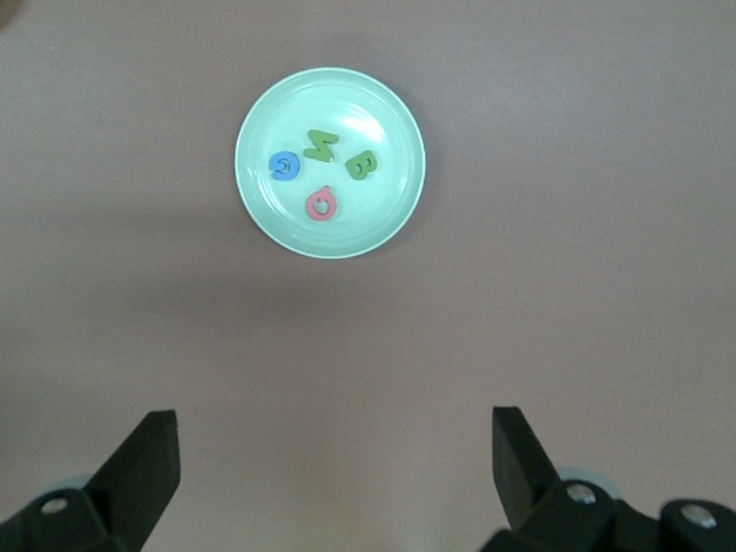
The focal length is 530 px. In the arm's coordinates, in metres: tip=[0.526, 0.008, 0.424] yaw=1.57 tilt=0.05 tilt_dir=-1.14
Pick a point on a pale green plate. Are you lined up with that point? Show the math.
Pale green plate: at (329, 146)
Spot straight below the gripper: (373, 226)
Offset right in the picture: about -0.046 m
Offset up in the picture: about 0.086 m
Picture right, in the arm's axes = (cos(yaw), sin(yaw)) = (cos(1.57), sin(1.57)) = (0.001, 1.000)
Picture up, in the arm's axes = (-sin(yaw), cos(yaw)) = (-1.000, 0.001)
Move = offset right * picture right + offset up * picture up = -0.046 * (0.001, 1.000) + 0.086 * (-1.000, 0.001) = (-0.086, -0.046) m
Target = tip + move = (0.526, 0.008) + (-0.086, -0.046) = (0.440, -0.038) m
Distance to move = sqrt((-0.086)^2 + (-0.046)^2) = 0.098 m
Lined up (within 0.02 m)? 0.098 >= 0.02, so no
